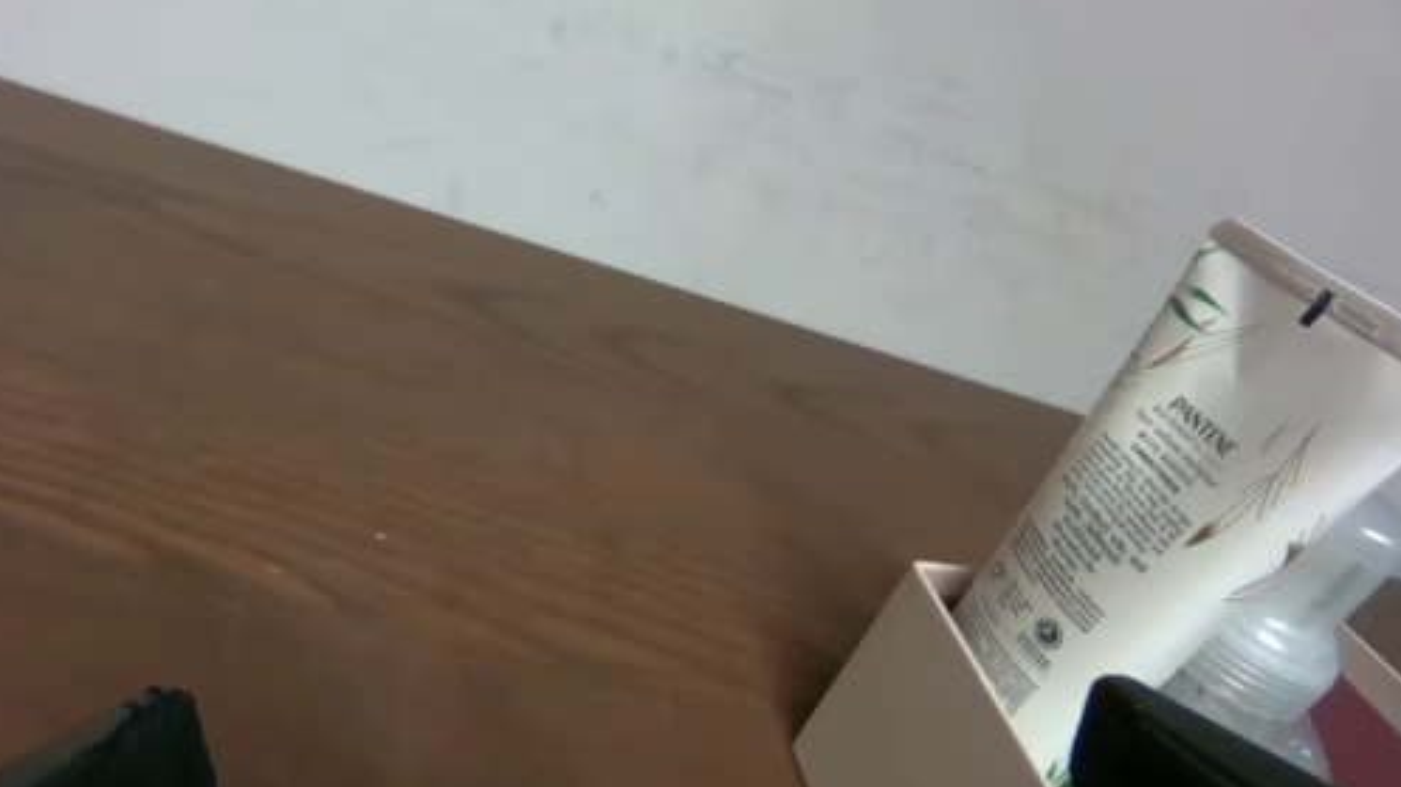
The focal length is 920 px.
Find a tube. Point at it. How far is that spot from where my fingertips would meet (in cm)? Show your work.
Where the fingertips would meet: pixel (608, 729), depth ≈ 9.5 cm
Tube: pixel (1278, 393), depth ≈ 20.4 cm
Forward = object depth - fingertip depth = 20.4 - 9.5 = 10.9 cm
Right of the fingertips ≈ 14.9 cm
Down from the fingertips ≈ -3.6 cm
Total distance = √(forward² + right² + down²) = √(10.9² + 14.9² + (-3.6)²) = 18.8 cm
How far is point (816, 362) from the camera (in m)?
0.60
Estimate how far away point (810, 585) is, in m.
0.41
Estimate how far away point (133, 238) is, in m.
0.47
